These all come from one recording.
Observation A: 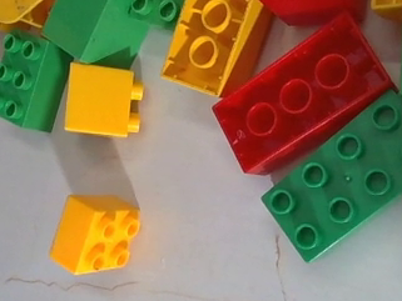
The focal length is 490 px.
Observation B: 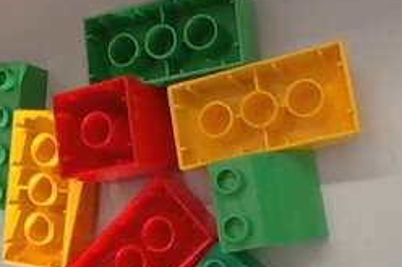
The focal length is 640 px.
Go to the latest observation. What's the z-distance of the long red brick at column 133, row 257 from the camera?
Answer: 24.1 cm
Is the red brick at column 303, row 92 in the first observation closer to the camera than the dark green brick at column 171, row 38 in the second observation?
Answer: Yes
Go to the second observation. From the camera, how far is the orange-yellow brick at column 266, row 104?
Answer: 22.3 cm
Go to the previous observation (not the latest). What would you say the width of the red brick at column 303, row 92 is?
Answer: 3.6 cm
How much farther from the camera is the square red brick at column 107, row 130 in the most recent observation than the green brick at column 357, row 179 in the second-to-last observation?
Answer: 5.8 cm
